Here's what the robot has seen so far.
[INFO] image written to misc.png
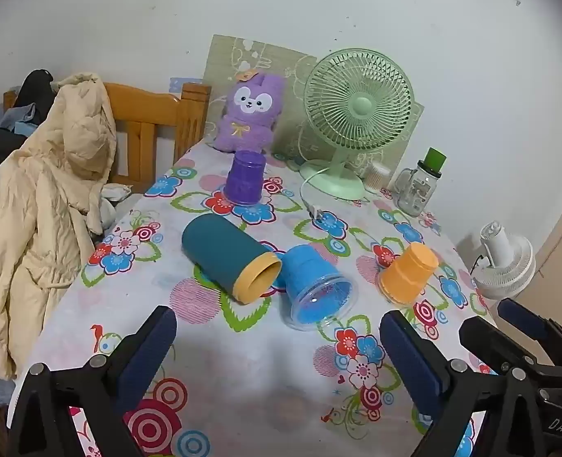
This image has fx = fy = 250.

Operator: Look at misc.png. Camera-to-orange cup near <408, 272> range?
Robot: 0.308 m
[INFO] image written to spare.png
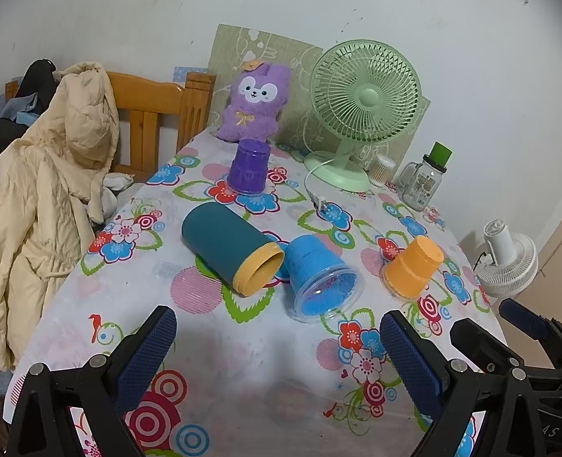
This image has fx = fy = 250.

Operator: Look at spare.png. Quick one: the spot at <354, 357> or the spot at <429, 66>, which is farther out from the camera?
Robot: the spot at <429, 66>
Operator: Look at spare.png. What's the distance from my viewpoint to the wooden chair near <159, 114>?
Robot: 0.586 m
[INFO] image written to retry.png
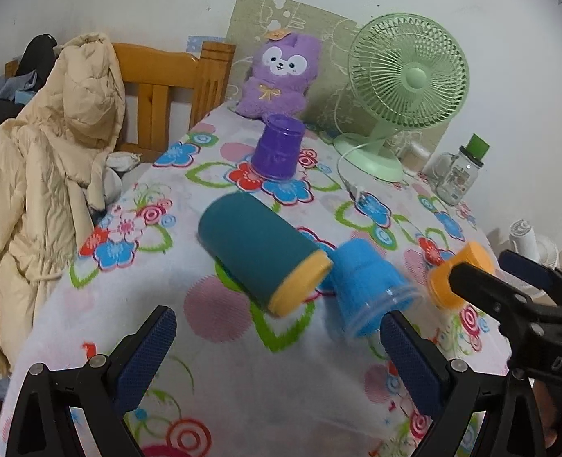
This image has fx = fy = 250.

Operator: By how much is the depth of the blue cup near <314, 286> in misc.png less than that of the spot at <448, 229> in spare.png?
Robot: 0.357 m
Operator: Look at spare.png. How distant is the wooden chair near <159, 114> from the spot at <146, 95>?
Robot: 0.069 m
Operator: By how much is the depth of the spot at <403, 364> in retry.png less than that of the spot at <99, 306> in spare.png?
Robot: 0.110 m
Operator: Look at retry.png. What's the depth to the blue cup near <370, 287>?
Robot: 0.180 m
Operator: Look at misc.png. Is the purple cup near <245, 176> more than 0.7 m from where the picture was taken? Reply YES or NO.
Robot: NO
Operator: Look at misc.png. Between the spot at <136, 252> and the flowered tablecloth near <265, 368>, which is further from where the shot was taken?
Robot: the spot at <136, 252>
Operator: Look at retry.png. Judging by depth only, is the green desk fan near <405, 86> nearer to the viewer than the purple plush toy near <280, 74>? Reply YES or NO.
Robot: YES
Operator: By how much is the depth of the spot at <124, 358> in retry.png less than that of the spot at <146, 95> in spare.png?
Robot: 0.470 m
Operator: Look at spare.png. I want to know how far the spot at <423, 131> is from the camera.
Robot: 0.603 m
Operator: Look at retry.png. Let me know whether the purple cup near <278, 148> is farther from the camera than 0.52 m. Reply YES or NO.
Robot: NO
